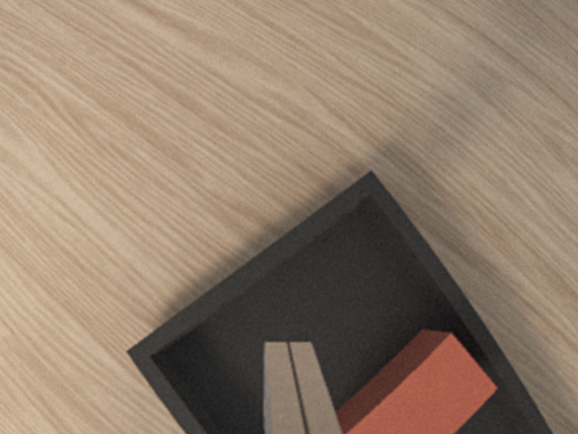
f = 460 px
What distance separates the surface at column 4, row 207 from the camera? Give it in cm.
21.6
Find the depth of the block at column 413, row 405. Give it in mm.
166
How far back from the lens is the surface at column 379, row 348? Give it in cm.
20.6
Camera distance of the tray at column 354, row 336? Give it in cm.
20.7
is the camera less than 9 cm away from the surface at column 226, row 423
No.
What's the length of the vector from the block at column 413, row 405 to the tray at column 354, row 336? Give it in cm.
4.9
